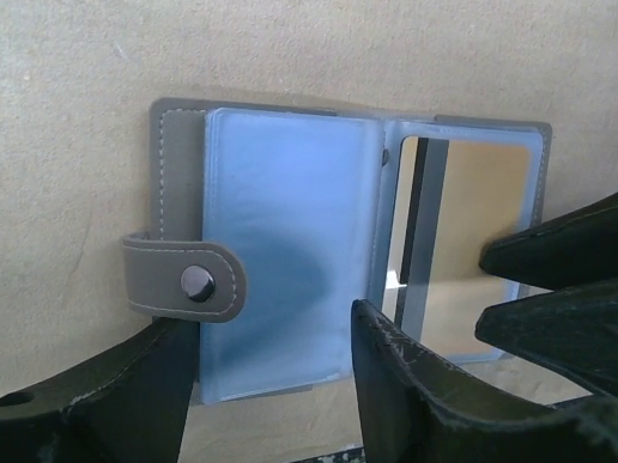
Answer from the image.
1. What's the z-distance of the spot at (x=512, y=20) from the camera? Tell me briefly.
Seen from the camera, the spot at (x=512, y=20) lies at a depth of 17.6cm.
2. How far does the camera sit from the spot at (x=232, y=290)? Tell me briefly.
From where the picture was taken, the spot at (x=232, y=290) is about 11.8cm away.
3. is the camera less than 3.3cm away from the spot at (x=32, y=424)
no
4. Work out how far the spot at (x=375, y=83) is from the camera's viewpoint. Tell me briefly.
The spot at (x=375, y=83) appears at a camera distance of 16.3cm.
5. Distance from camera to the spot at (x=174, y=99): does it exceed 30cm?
no
